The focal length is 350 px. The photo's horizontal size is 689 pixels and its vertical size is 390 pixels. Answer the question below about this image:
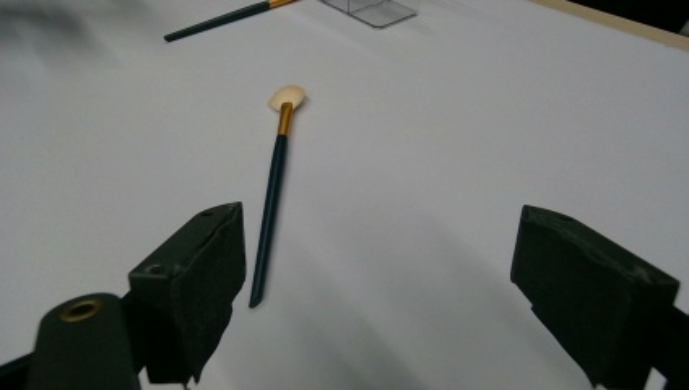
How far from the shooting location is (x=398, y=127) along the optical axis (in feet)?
0.775

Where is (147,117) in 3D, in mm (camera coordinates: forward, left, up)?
(248, 139, 55)

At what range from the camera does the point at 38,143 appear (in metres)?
0.232

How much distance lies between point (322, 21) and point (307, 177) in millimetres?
209

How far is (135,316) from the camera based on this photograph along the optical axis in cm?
6.5

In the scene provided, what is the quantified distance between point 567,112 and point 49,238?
12.89 inches

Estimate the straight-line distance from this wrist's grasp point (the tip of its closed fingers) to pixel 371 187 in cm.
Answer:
9.0

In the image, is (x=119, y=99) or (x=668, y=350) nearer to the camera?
(x=668, y=350)

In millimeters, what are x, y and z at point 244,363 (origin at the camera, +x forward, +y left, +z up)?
(142, 40, -68)

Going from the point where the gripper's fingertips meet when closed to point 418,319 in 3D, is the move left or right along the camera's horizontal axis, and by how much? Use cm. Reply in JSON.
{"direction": "right", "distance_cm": 2.3}

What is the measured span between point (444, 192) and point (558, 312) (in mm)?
122

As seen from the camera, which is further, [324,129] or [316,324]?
[324,129]

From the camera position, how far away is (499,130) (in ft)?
0.768

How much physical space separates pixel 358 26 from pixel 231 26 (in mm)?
122

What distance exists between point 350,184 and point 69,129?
0.659 feet

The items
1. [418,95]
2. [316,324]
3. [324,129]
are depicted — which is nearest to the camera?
[316,324]

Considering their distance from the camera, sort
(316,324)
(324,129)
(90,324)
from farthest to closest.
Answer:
(324,129)
(316,324)
(90,324)

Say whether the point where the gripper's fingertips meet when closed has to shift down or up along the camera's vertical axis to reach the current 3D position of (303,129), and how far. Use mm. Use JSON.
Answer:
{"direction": "up", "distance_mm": 51}

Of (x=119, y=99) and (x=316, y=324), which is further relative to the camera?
(x=119, y=99)

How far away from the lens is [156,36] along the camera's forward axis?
0.330 meters

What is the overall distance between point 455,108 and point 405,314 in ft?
0.518

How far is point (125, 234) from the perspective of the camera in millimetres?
183

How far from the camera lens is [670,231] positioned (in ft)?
0.593

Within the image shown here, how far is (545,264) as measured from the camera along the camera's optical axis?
0.083 m

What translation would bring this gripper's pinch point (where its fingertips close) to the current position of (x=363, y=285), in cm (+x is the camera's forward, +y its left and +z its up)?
(5.1, 0.0, -3.5)

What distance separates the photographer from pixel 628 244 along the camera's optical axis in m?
0.176

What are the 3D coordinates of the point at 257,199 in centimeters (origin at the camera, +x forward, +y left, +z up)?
(19.7, 4.8, -0.2)
